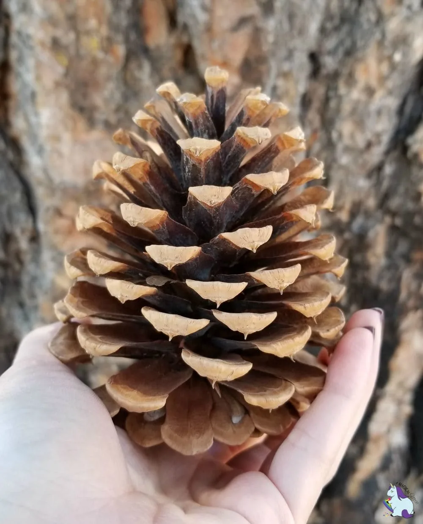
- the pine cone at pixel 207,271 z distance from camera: 19 centimetres
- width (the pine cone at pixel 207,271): 9 centimetres
